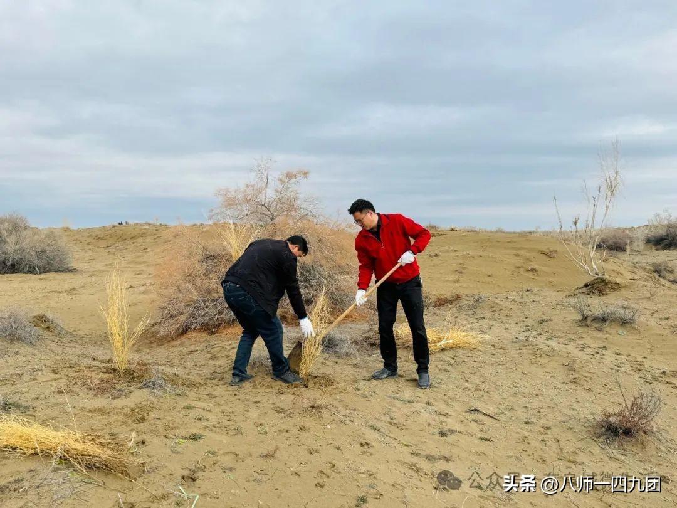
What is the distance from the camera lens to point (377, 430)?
359 cm

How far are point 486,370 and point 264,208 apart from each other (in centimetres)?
508

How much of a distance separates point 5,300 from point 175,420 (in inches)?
354

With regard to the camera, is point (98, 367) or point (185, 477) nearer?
point (185, 477)

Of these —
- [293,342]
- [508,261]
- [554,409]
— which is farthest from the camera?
[508,261]

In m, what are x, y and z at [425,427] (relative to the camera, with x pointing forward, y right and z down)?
(3.77, 0.68, 1.34)

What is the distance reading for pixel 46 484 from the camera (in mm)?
2369

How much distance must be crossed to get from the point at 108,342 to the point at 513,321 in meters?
6.30

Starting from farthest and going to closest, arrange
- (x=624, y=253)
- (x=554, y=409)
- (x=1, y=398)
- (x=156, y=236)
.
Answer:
(x=156, y=236), (x=624, y=253), (x=554, y=409), (x=1, y=398)

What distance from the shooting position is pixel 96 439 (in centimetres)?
272

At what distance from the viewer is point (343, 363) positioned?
5480 mm

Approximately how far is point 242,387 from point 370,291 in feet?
4.85

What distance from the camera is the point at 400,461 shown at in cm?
318

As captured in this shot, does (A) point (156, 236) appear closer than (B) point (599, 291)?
No

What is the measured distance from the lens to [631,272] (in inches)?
473

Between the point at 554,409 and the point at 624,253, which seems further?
the point at 624,253

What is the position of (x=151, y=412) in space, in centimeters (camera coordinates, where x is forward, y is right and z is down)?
(346, -133, 113)

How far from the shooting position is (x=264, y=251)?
444 cm

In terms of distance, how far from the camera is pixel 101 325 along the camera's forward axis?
8609mm

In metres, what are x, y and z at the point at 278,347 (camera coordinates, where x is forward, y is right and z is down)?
(4.51, -0.56, 0.86)

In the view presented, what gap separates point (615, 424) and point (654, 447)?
1.04ft

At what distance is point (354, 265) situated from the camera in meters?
8.88

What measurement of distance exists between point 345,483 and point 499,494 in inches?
40.1
